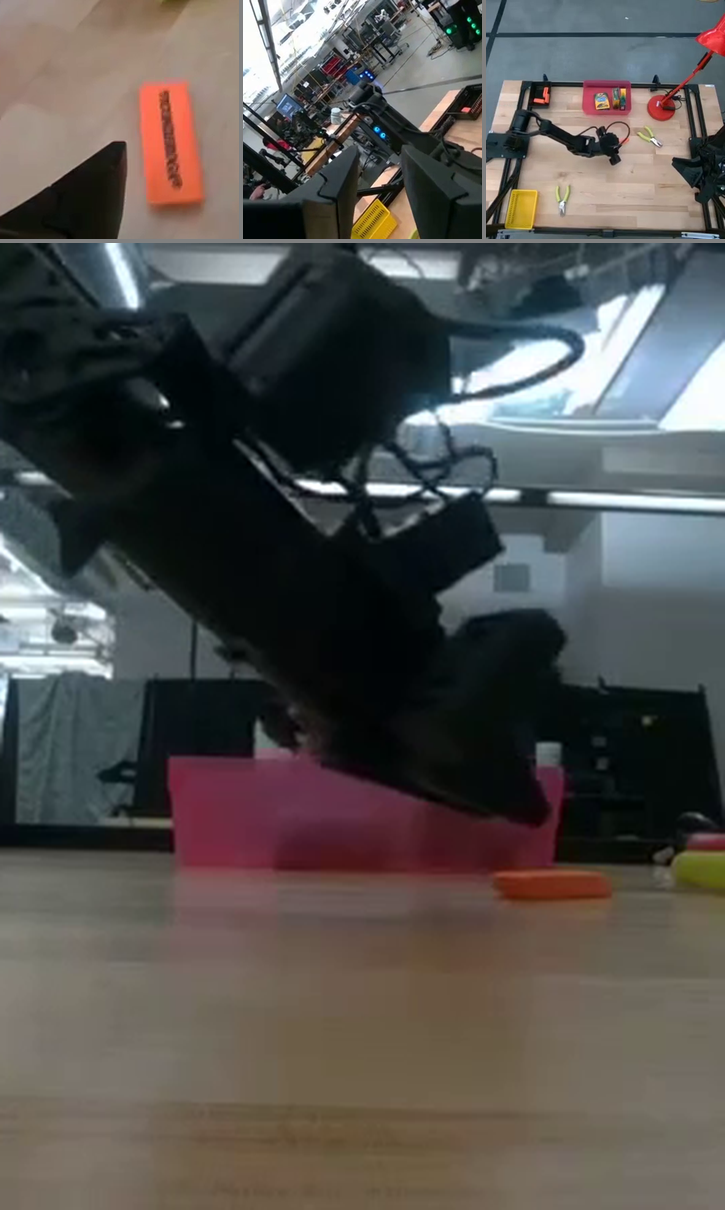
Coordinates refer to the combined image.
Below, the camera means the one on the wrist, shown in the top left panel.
[request] Measure how far the spot at pixel x=199, y=161 and the orange stick at x=170, y=143 are from each other. [cm] Return JSON.
[reply] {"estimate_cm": 1.5}
[request] Is the orange stick at x=170, y=143 less than 9cm out from the lens? Return JSON.
[reply] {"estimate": false}
[request] What's the camera's distance to the spot at pixel x=123, y=25? [cm] Return JSON.
[reply] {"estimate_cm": 19.6}
